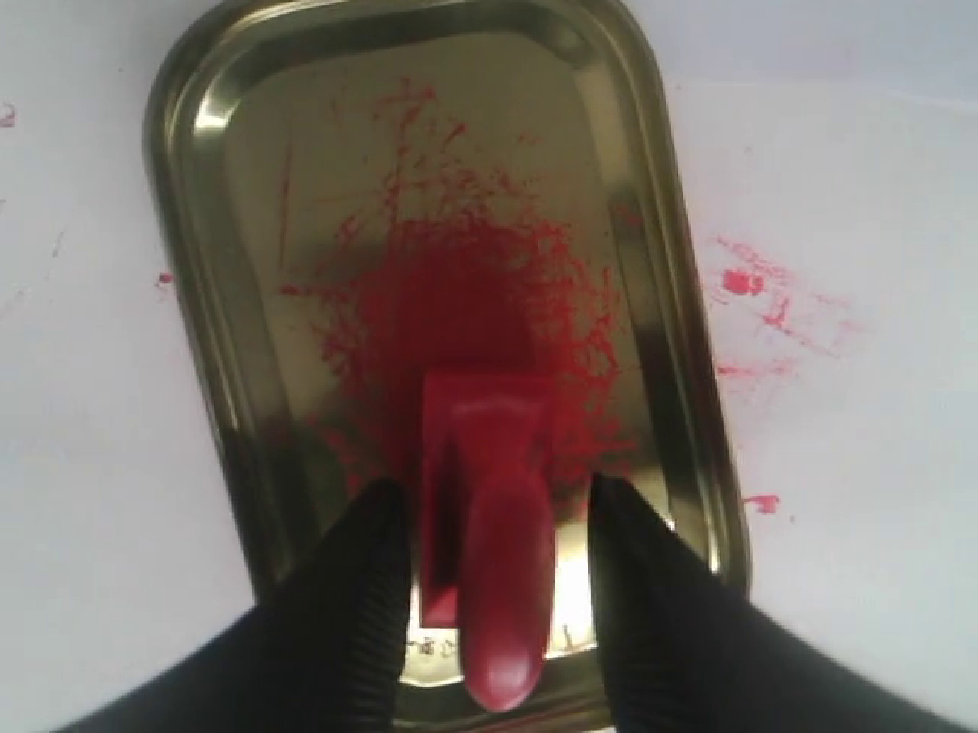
1. Which direction, left or right, aligns the end effector with the gold lid at [329, 122]?
From what I can see, left.
2. So how far away from us is the stamp at [489, 535] in this picture?
That's 0.098 m.
3. How far in front of the end effector tip, along its axis, is the gold lid at [329, 122]?
Approx. 0.036 m.
4. How much should the hand move up or down, in its own frame, to line up with the gold lid at [329, 122]?
0.060 m up in the wrist view.
